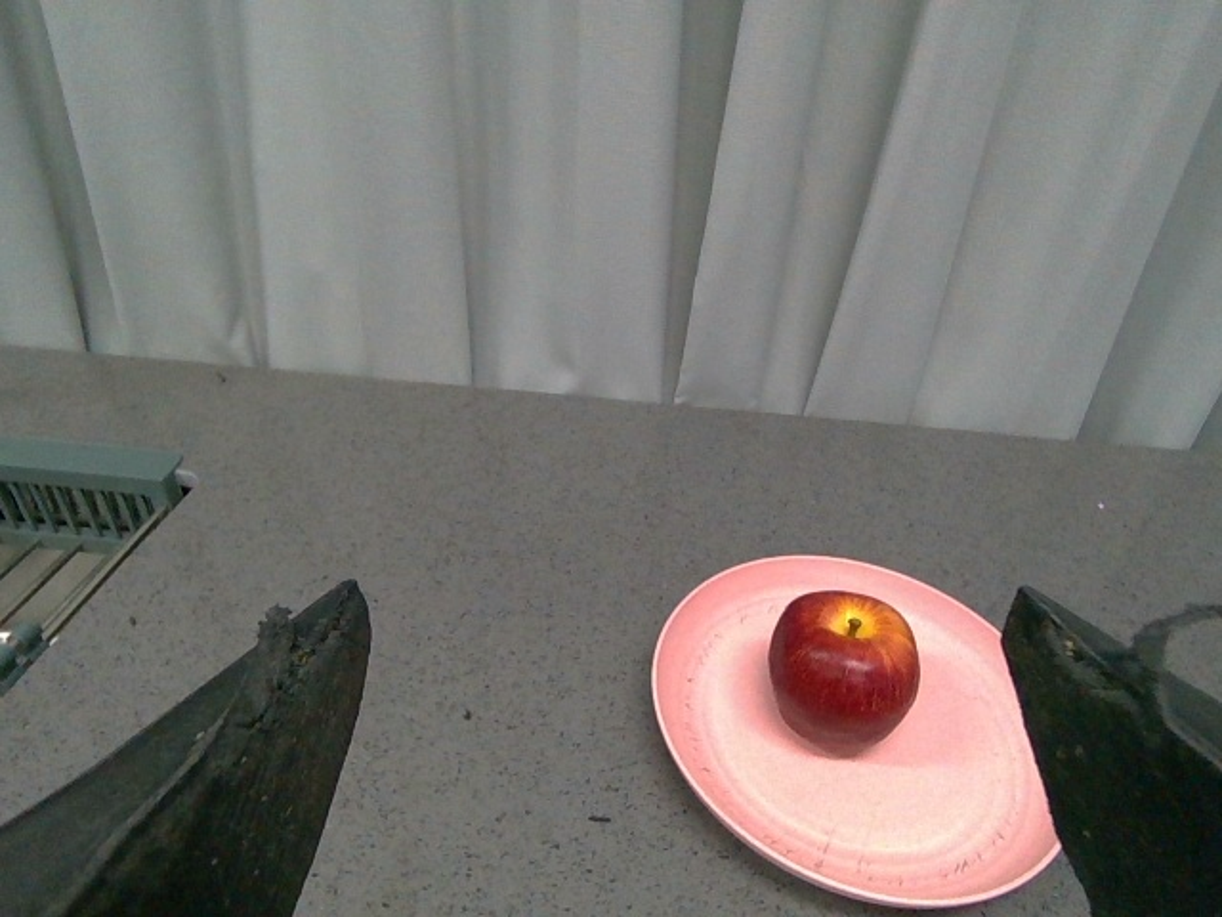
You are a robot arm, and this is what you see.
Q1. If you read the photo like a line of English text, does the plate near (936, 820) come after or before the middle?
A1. After.

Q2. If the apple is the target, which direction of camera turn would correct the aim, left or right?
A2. Right.

